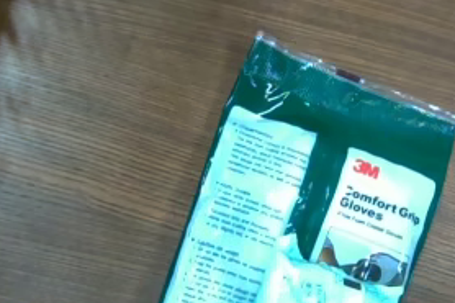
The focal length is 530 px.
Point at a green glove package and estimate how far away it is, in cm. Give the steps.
Location: (321, 184)
Edges: (189, 222), (399, 295)
Span in the image = sqrt((399 - 189)**2 + (295 - 222)**2) = 222 px
Real span ~ 12.4 cm
Distance = focal length * real span / span in the image = 530 * 12.4 / 222 = 29.6 cm
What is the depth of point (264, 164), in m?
0.30
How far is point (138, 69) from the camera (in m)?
0.31
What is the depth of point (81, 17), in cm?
31.0
